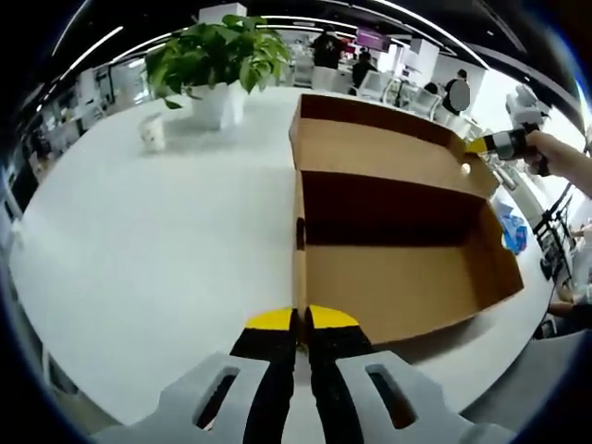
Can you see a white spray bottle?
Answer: no
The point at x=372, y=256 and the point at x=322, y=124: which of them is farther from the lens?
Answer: point at x=322, y=124
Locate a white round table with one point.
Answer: x=139, y=240
